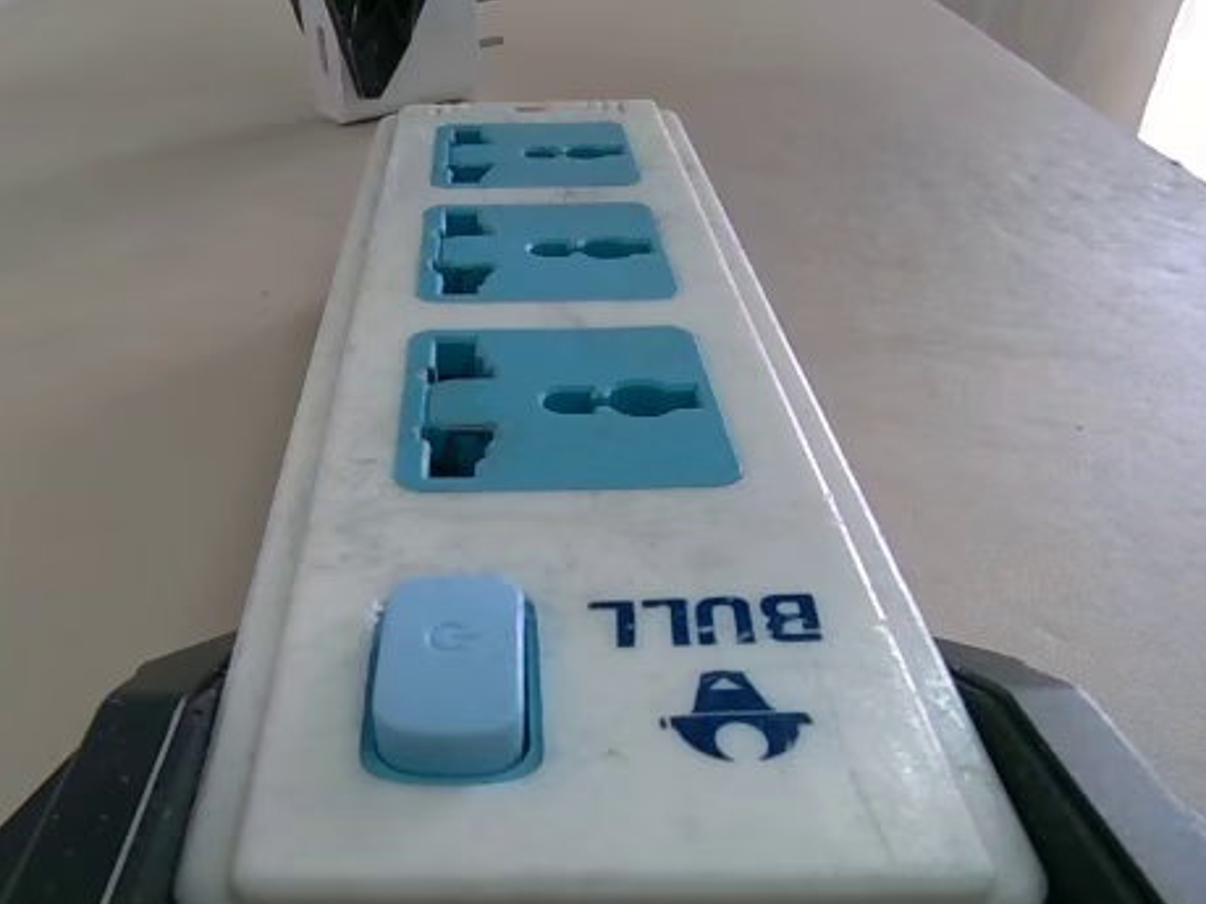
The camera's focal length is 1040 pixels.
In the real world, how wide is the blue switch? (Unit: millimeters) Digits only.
12
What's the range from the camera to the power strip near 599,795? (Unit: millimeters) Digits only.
69
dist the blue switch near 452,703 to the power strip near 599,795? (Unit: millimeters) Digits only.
12
